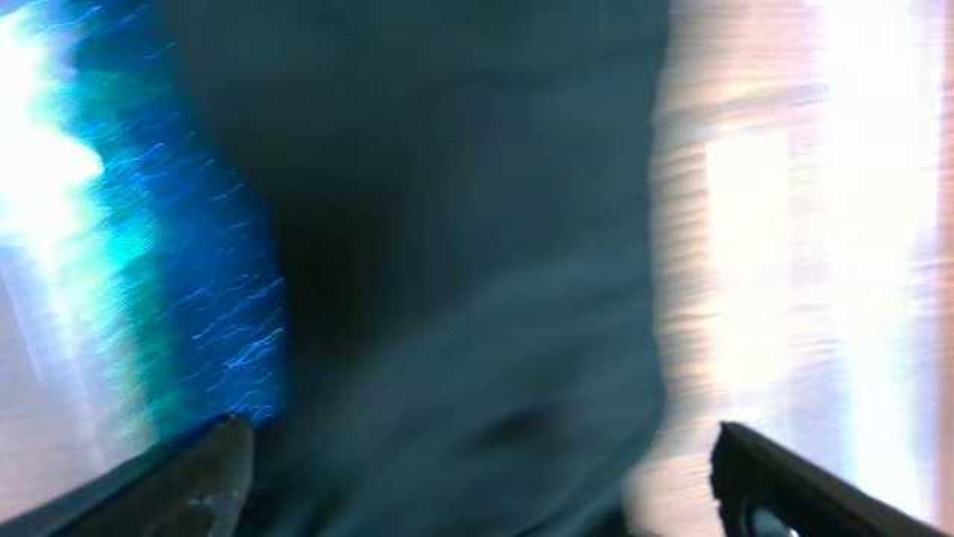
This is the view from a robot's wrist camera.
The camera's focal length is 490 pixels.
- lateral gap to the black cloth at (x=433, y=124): left by 2.1 cm
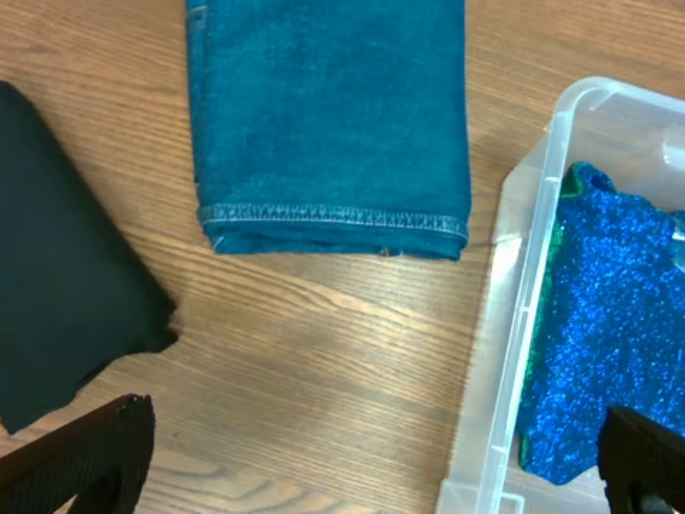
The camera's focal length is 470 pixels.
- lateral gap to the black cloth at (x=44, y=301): left by 23.5 cm
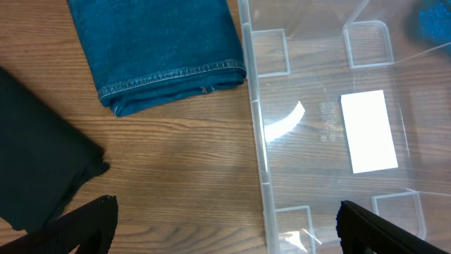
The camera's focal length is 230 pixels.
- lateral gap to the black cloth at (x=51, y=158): left by 23.3 cm
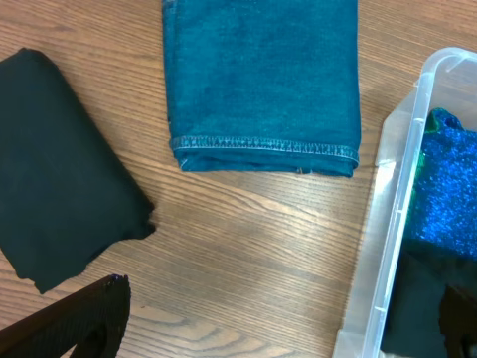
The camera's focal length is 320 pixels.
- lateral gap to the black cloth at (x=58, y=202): left by 23.3 cm
